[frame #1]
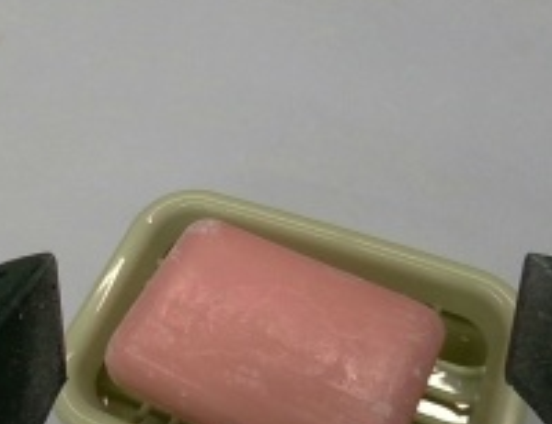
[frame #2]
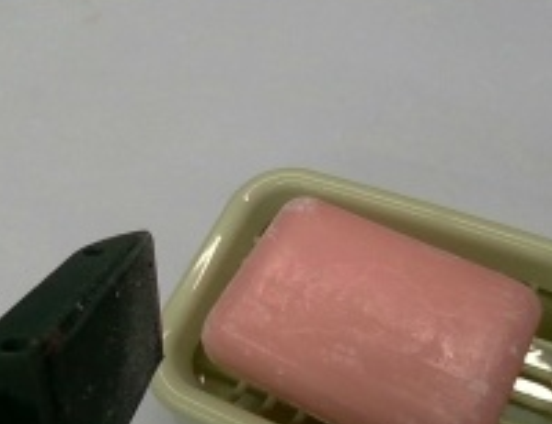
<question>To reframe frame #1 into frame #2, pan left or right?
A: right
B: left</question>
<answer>B</answer>
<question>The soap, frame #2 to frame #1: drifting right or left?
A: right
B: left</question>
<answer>B</answer>
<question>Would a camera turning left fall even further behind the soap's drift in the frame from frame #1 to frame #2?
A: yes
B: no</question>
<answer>A</answer>
